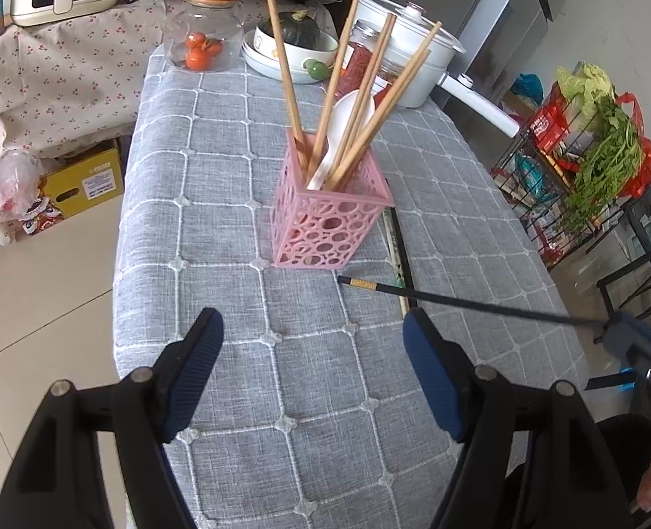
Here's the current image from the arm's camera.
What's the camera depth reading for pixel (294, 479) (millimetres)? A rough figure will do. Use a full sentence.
As far as I can tell, pixel (294, 479) is 181 millimetres from the camera.
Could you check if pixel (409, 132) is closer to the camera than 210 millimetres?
No
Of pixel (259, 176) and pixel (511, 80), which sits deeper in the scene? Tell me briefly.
For pixel (259, 176) versus pixel (511, 80), the deeper object is pixel (511, 80).
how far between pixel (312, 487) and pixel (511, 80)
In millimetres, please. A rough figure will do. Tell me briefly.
The Euclidean distance from pixel (312, 487) to pixel (511, 80) measures 1589 millimetres.
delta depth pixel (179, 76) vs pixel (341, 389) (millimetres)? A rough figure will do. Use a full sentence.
The depth gap between pixel (341, 389) and the farther pixel (179, 76) is 131 millimetres.
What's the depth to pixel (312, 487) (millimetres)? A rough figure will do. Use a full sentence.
From where the picture was taken, pixel (312, 487) is about 181 millimetres away.
